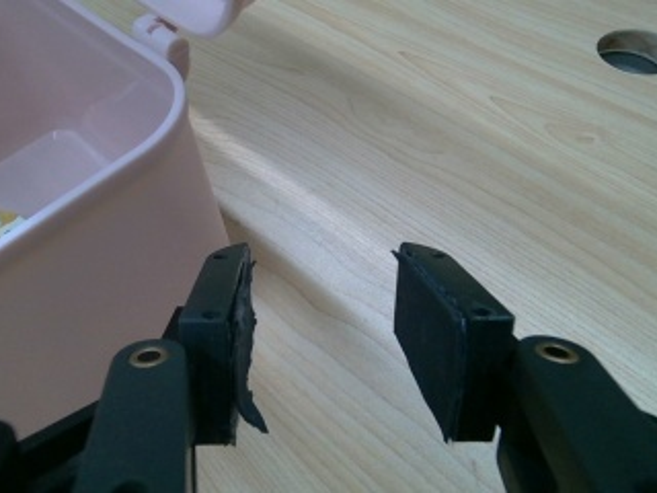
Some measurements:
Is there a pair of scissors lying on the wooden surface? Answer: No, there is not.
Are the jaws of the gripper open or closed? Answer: The jaws of the gripper are open.
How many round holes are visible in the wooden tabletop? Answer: There is one round hole visible in the tabletop.
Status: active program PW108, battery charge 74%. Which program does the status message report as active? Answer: PW108
is the box wall at pixel (56, 286) nearer to camera compared to the point at (122, 62)
(yes/no) Answer: Yes
